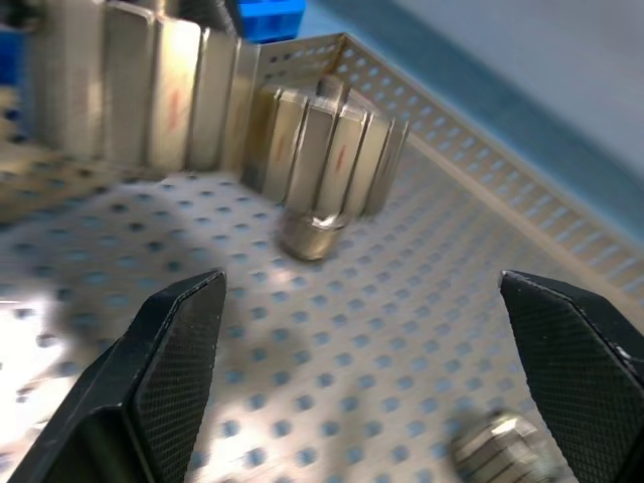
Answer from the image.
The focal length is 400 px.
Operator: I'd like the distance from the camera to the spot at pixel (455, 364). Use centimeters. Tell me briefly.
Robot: The range from the camera to the spot at pixel (455, 364) is 20.9 cm.
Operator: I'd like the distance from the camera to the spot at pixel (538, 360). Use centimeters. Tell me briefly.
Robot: The range from the camera to the spot at pixel (538, 360) is 8.3 cm.
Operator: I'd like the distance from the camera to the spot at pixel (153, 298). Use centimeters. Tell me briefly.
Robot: The range from the camera to the spot at pixel (153, 298) is 7.7 cm.
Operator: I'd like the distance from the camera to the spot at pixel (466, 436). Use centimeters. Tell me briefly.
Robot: The range from the camera to the spot at pixel (466, 436) is 18.3 cm.
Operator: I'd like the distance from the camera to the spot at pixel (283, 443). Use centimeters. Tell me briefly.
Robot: The range from the camera to the spot at pixel (283, 443) is 15.6 cm.
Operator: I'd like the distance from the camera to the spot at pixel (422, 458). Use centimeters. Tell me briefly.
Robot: The range from the camera to the spot at pixel (422, 458) is 17.1 cm.
